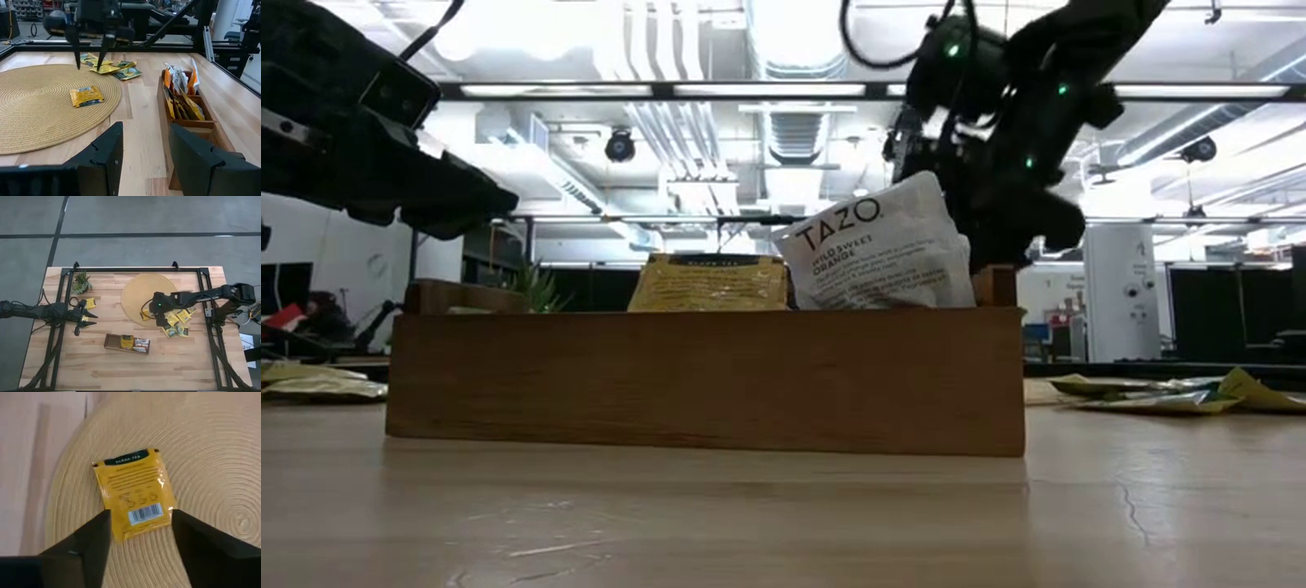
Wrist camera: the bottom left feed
How far is it, along the gripper's heading, from the fingertips to the yellow tea sachet at (134,492)? (in cm) No need to be exact. Answer: 5 centimetres
